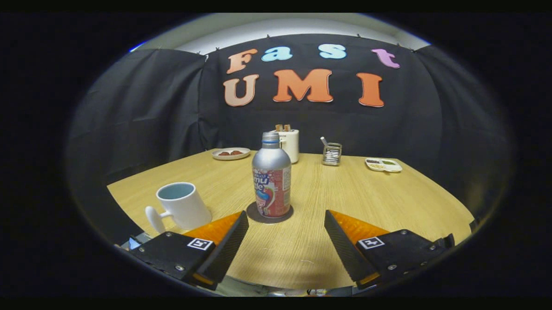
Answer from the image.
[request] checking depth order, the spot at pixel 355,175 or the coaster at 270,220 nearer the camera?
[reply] The coaster at 270,220
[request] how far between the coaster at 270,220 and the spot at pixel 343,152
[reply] 72.1 cm
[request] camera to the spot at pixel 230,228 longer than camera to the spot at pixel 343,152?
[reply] Nope
